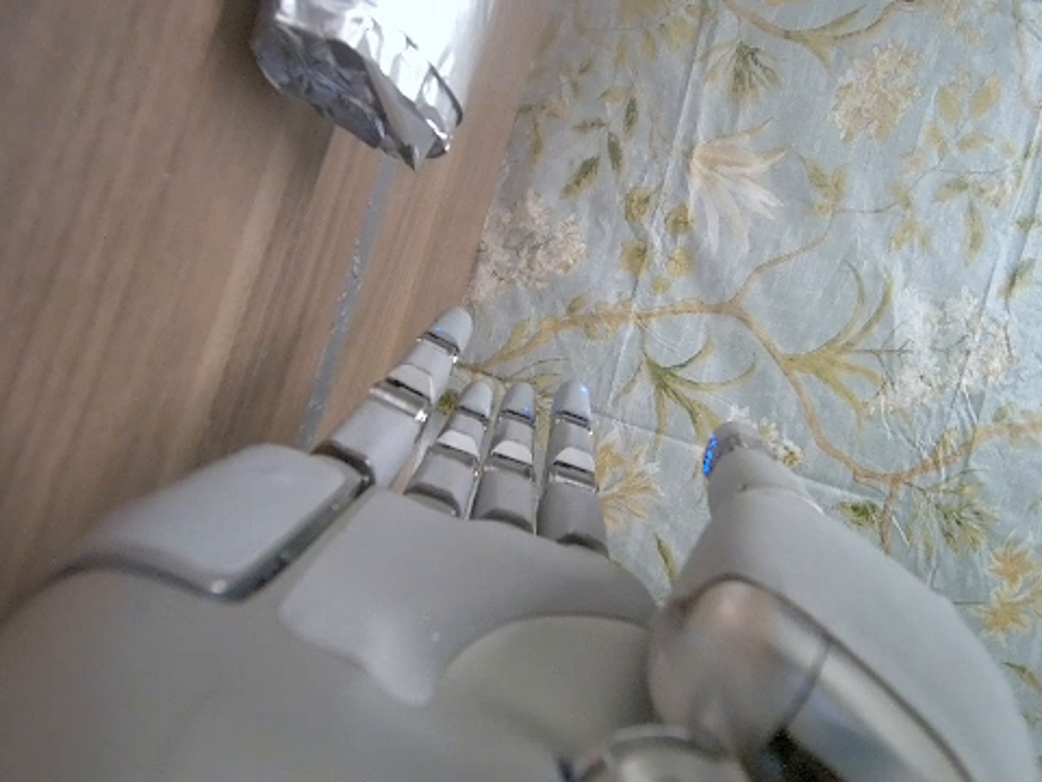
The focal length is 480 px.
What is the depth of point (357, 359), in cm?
27.6
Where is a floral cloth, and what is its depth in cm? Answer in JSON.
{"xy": [860, 220], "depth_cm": 47.3}
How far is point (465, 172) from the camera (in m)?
0.39
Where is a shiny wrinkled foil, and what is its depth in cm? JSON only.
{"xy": [372, 57], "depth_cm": 13.0}
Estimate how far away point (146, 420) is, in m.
0.14
